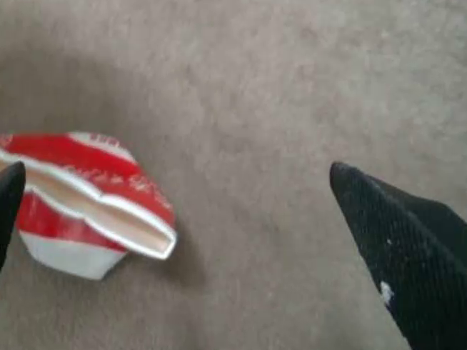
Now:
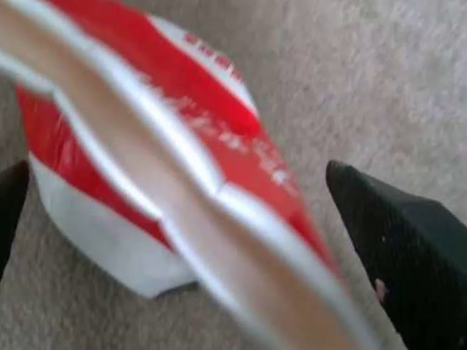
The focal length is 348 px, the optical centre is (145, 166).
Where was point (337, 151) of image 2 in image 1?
[188, 163]
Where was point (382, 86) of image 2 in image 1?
[206, 118]
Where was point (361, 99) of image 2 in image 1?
[196, 130]
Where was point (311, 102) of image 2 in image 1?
[170, 143]
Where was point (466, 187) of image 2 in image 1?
[257, 154]
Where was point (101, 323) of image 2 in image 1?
[79, 304]
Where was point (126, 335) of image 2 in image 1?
[94, 304]
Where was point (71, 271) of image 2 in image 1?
[57, 286]
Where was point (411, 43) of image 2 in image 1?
[218, 89]
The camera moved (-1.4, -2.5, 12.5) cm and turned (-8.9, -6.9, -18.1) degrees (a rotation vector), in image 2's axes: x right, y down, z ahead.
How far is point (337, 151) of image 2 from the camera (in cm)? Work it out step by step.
Match in image 1: (188, 163)
Lens distortion: small
Corrected for the turn = (188, 163) rotated by (8.9, 6.9, 18.1) degrees = (239, 129)
Shift in x = 239 - 337 = -98 px
Pixels from centre = 239 - 145 = 94 px
Depth = (focal length · move right - pixels from centre · move ahead) / shift = (348 · (-1.4) - 94 · 12.5) / (-98) = (-487.2 - 1175) / (-98) = -1662.2 / (-98) = 17.0 cm
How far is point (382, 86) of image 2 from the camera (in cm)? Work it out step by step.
Match in image 1: (206, 118)
Lens distortion: small, but non-square pixels can throw off triangulation
Depth ≈ 17.8 cm
